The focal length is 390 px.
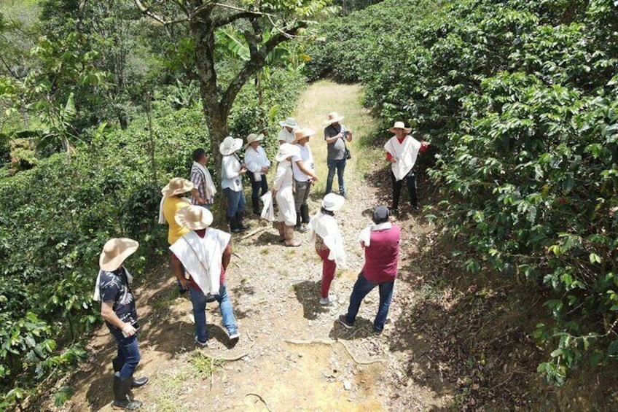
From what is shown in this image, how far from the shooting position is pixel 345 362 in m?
5.11

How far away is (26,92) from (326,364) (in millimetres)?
8455

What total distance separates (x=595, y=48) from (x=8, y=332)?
28.1 ft

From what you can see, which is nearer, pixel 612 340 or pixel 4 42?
pixel 612 340

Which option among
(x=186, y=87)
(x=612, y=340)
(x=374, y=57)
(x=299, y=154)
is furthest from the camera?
(x=186, y=87)

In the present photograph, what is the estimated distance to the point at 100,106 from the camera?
2552 cm

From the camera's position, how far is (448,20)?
9.48 metres

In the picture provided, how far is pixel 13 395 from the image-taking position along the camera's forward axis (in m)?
4.12

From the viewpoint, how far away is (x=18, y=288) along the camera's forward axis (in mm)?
5559

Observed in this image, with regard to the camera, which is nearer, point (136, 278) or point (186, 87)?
point (136, 278)

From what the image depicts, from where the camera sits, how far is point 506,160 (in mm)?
4672

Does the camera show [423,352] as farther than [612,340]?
Yes

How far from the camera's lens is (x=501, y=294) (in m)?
5.25

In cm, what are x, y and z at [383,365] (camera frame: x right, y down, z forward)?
(96, 204, 504)

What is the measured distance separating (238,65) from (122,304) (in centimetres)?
1896

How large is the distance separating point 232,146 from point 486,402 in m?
5.29

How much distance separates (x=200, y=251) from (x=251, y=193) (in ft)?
14.2

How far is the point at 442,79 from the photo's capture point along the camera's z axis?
25.9 ft

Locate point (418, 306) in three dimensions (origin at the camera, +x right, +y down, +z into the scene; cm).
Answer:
(162, 149, 582)

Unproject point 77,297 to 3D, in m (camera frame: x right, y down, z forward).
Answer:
(-3.15, 1.24, 5.34)

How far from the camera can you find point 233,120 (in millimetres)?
10805

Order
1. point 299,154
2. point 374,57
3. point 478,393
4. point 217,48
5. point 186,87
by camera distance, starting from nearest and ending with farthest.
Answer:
point 478,393 → point 299,154 → point 217,48 → point 374,57 → point 186,87

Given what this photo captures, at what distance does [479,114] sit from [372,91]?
7.44 metres
